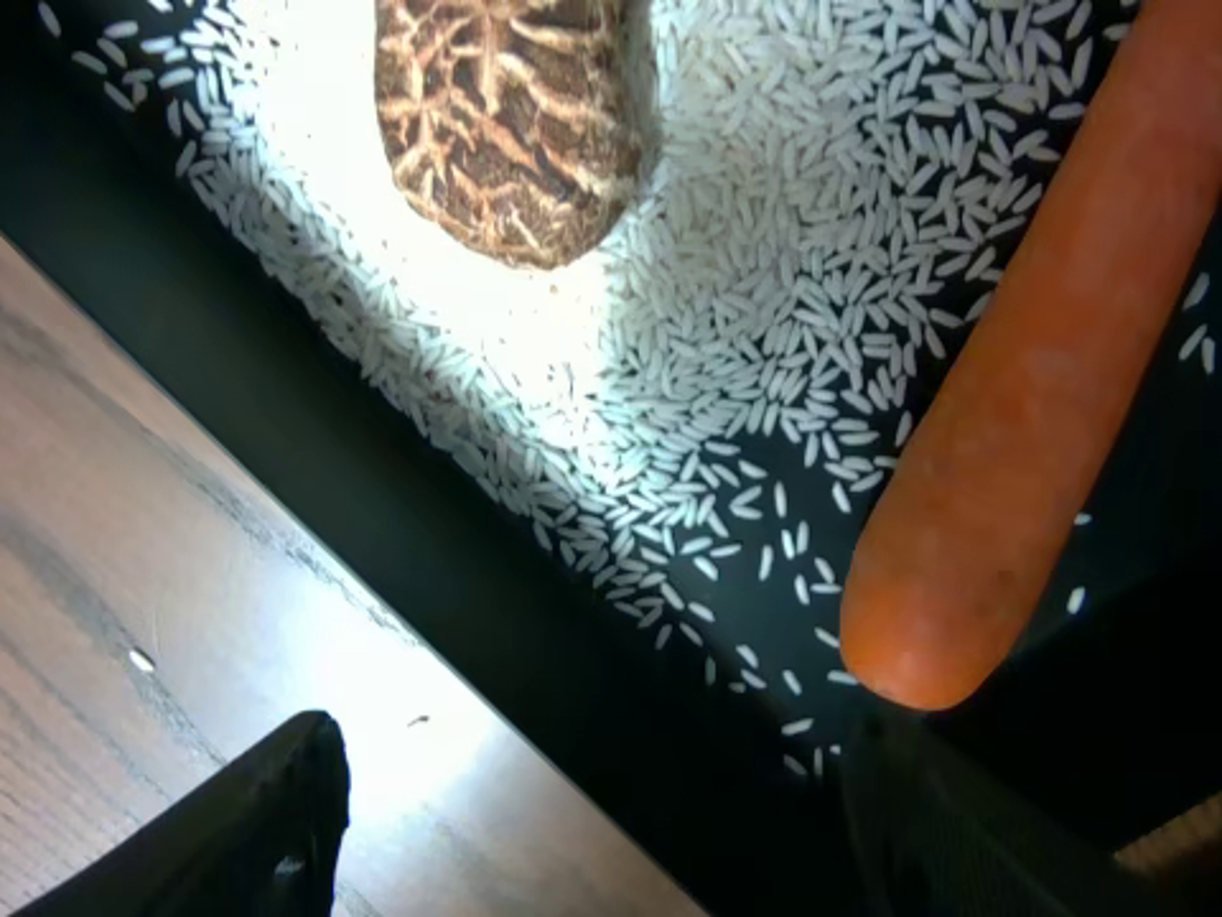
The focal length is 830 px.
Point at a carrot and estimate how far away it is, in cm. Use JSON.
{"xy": [983, 497], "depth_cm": 13.2}
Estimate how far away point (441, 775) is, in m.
0.19
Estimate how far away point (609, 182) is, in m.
0.13
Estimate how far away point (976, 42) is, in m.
0.14
